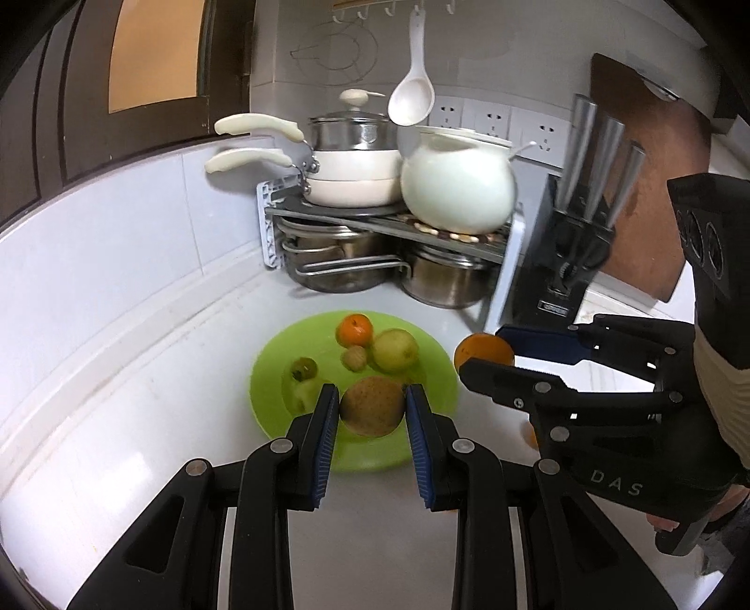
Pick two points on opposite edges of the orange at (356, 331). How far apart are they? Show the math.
True size ~ 4.3 cm
Edges: (336, 331), (372, 331)
Size in pixels = 372 - 336 = 36 px
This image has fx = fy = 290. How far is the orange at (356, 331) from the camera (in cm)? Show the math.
Depth = focal length * true size / size in pixels = 290 * 4.3 / 36 = 34.6 cm
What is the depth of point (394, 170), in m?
0.384
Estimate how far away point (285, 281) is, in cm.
48.1
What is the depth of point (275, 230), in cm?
46.8
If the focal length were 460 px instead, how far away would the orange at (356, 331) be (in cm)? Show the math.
Depth = focal length * true size / size in pixels = 460 * 4.3 / 36 = 54.9 cm
